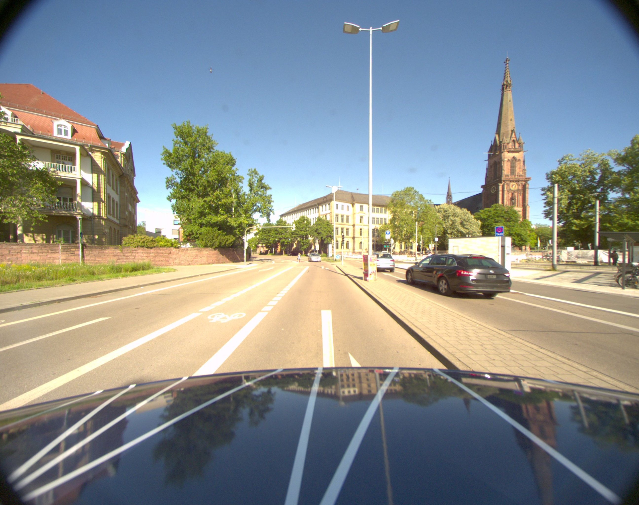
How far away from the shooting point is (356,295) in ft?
28.8

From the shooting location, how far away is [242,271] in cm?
2233

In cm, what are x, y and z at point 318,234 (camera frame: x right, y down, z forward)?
(-63, -607, 6719)

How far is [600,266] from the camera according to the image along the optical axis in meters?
24.0

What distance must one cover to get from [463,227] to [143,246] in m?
70.7

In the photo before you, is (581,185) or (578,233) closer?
(578,233)

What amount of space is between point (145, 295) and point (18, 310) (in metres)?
3.30

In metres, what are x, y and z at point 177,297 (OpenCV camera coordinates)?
(-5.89, 1.73, 9.22)

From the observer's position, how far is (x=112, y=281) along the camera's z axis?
42.5ft

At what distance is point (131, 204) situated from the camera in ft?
155

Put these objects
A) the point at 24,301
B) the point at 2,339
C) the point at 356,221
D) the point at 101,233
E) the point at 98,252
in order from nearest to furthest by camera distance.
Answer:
the point at 2,339 → the point at 24,301 → the point at 98,252 → the point at 101,233 → the point at 356,221

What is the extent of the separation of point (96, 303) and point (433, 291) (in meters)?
13.2

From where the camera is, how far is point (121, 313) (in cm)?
680

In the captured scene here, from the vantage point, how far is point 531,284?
11.6 metres

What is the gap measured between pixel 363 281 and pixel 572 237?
174 ft

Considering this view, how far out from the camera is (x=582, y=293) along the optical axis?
913 centimetres

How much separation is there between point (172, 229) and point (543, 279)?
301ft

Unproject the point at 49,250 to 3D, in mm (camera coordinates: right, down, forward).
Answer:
(-22839, -361, 18872)

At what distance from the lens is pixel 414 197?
64.0 meters

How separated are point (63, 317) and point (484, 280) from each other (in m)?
12.5

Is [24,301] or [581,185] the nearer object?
[24,301]

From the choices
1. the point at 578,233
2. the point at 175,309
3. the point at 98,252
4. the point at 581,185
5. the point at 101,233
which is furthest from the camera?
the point at 581,185
